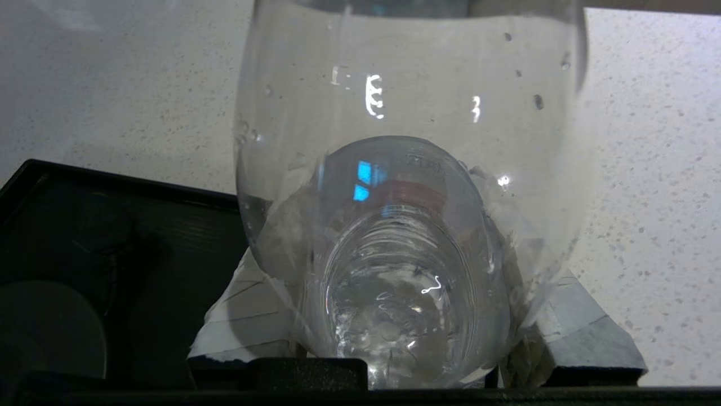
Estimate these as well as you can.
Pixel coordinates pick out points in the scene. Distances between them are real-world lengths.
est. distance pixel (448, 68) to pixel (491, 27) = 69 millimetres
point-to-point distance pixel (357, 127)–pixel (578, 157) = 158 millimetres
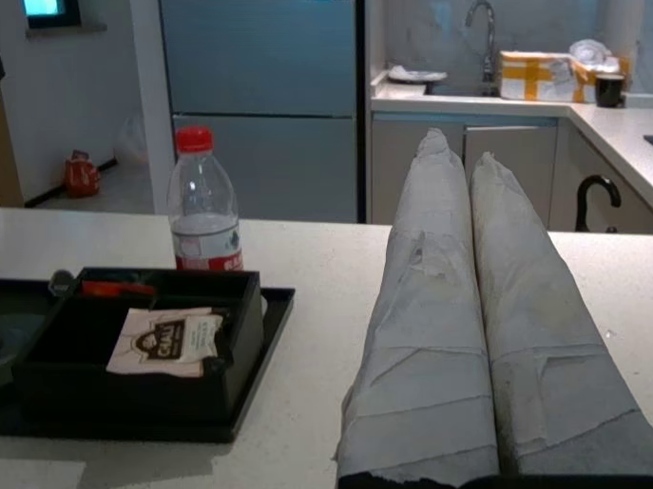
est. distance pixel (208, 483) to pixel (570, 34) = 2470 millimetres
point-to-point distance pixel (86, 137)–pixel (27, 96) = 593 millimetres
